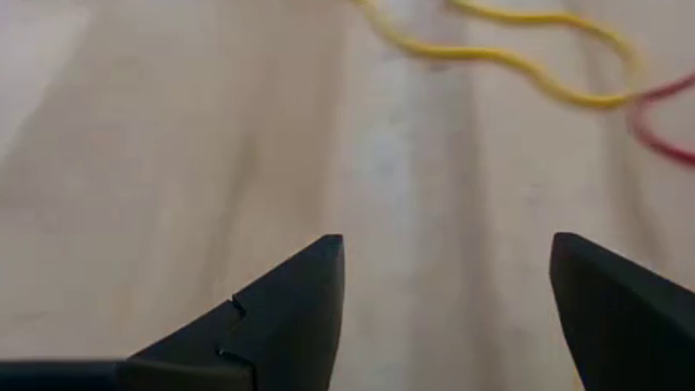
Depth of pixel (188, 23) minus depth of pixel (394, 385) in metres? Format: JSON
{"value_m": 0.077}
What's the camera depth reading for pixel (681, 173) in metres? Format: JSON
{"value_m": 0.153}
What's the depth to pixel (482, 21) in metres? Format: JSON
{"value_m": 0.197}
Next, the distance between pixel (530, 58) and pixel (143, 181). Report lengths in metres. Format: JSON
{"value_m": 0.138}
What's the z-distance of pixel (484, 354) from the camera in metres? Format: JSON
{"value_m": 0.123}
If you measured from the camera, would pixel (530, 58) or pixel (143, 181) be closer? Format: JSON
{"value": "pixel (143, 181)"}
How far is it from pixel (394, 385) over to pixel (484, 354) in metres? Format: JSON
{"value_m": 0.023}
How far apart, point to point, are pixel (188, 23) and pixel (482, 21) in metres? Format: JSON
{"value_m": 0.113}
